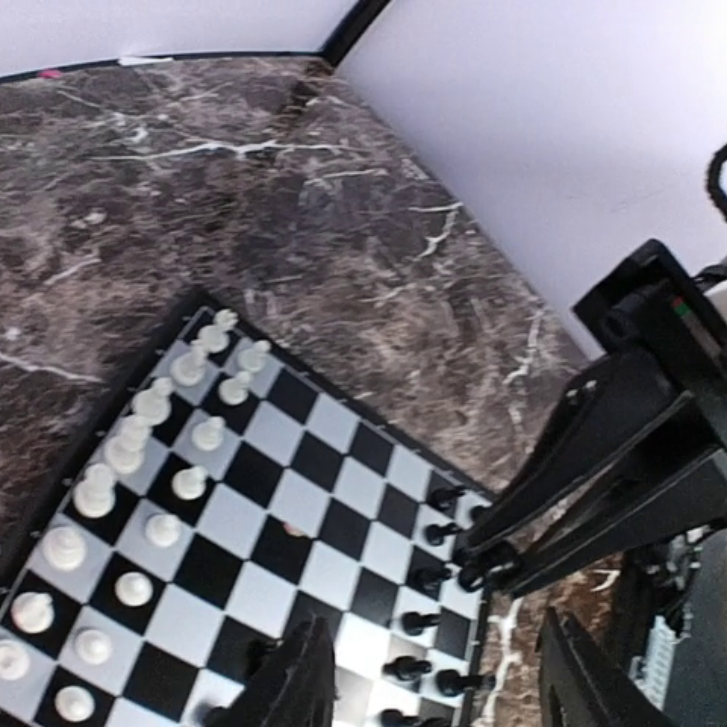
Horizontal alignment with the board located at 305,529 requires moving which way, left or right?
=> Left
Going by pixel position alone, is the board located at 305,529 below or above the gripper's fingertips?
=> Above
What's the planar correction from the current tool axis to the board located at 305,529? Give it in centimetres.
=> Left 7.1 centimetres, down 11.2 centimetres
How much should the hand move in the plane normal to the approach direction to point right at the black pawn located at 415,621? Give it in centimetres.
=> Left 0.9 centimetres, down 16.8 centimetres
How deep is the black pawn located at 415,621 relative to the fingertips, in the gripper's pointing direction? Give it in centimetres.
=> About 13.6 centimetres
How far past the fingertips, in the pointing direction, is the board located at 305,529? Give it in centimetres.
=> About 15.6 centimetres
